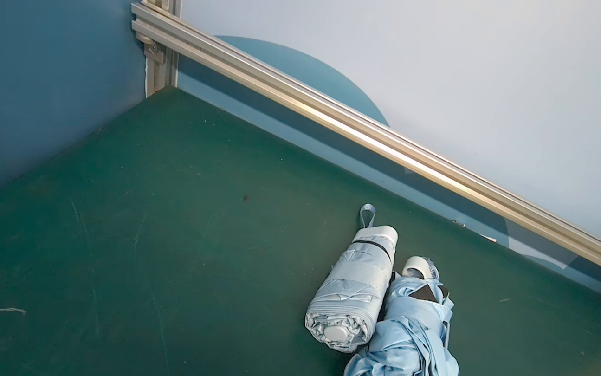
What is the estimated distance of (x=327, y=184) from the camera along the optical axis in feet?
1.488

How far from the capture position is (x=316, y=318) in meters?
0.265

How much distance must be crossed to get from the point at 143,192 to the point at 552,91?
0.526 m

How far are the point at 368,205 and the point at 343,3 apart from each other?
0.250m

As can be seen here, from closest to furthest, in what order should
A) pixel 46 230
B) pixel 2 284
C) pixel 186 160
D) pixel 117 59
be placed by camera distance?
pixel 2 284, pixel 46 230, pixel 186 160, pixel 117 59

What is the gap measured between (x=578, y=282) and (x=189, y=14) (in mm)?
763

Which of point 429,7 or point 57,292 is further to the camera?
point 429,7

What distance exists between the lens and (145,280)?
10.70 inches

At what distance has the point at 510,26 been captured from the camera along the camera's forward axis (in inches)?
15.42

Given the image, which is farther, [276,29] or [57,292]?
[276,29]

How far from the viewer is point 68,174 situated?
0.327 meters

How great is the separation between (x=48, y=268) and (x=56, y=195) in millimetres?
76

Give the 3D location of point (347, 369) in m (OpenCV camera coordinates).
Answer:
(0.040, 0.143, 0.245)

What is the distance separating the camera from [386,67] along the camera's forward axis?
45.5 cm

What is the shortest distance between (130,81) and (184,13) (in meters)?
0.115

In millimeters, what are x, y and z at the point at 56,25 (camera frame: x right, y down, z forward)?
(-238, -148, 351)

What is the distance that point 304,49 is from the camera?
468 mm

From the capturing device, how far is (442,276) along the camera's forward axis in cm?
39.4

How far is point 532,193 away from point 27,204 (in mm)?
651

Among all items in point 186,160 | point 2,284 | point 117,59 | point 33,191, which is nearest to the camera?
point 2,284

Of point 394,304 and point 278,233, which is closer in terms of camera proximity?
point 394,304

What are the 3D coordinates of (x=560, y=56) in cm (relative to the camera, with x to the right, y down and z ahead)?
(33.4, -15.6, 39.1)

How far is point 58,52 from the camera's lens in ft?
1.187
